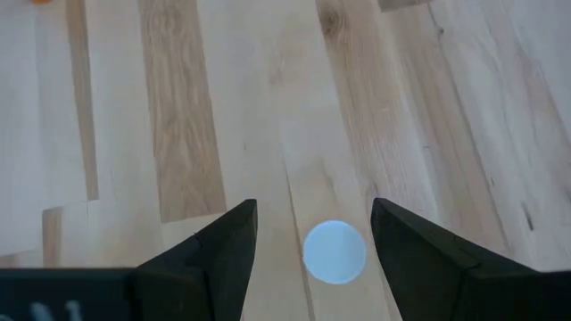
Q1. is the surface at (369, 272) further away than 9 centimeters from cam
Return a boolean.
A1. true

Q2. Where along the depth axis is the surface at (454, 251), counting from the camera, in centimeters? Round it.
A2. Roughly 6 centimeters.

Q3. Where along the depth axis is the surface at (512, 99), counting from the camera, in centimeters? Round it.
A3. It's roughly 18 centimeters from the lens.

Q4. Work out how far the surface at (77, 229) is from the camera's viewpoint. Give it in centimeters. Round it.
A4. Roughly 20 centimeters.

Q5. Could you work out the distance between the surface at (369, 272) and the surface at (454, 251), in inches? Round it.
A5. Around 5 inches.

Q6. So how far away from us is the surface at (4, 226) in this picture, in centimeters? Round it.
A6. Approximately 20 centimeters.

